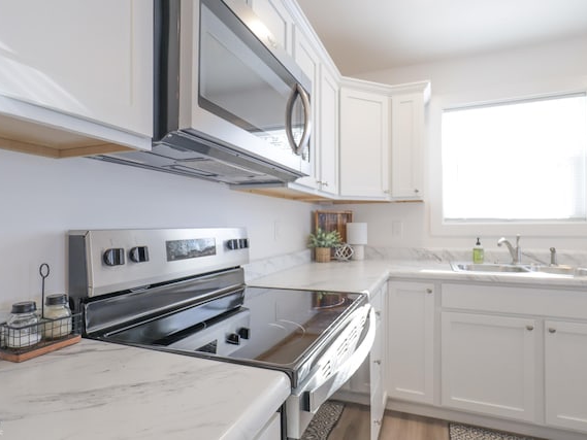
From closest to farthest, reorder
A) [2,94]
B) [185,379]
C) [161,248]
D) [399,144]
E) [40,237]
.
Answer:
[2,94] < [185,379] < [40,237] < [161,248] < [399,144]

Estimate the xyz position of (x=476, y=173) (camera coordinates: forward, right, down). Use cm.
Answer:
(244, 137, -35)

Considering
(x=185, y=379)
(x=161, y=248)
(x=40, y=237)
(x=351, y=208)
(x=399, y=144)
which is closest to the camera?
(x=185, y=379)

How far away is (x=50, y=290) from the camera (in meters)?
0.82

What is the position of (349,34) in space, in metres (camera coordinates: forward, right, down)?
(2.14, 0.36, -1.21)

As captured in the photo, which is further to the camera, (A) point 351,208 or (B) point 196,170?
(A) point 351,208

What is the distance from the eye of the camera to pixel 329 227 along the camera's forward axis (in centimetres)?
254

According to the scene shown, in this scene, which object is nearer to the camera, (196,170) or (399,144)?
(196,170)

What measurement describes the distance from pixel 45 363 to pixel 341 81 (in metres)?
2.09

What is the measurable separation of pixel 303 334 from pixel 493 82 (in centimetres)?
243

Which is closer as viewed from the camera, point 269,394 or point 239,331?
point 269,394

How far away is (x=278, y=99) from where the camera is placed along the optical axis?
1090mm

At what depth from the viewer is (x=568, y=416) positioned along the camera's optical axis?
1.62 meters

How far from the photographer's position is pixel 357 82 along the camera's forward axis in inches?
87.0

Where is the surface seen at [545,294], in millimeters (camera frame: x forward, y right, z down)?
(1655, 1286, 379)

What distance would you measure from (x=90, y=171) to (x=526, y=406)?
223 centimetres

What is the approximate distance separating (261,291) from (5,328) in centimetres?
85

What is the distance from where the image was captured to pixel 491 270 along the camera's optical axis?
2210 millimetres

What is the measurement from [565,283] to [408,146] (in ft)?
3.99

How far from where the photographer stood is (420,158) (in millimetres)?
2272

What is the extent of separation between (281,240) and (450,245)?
1.32m

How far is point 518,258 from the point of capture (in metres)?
2.15

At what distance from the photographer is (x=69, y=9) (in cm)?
56
